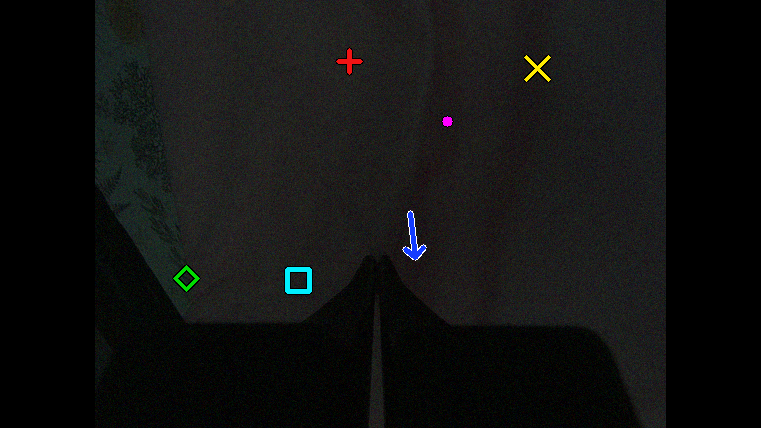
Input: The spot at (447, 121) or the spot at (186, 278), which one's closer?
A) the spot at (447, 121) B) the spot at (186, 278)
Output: A
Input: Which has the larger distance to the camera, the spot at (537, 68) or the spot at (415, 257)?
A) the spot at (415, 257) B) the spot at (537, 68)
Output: A
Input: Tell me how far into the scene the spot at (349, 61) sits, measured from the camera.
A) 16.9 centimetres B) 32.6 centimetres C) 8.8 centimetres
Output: A
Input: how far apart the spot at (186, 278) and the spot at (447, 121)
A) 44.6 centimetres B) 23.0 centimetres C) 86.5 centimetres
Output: B
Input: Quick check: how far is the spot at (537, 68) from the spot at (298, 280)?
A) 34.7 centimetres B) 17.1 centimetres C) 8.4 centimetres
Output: B
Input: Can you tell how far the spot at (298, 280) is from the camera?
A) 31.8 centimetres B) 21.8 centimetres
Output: B
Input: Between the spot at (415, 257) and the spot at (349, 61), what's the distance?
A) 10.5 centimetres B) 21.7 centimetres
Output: A
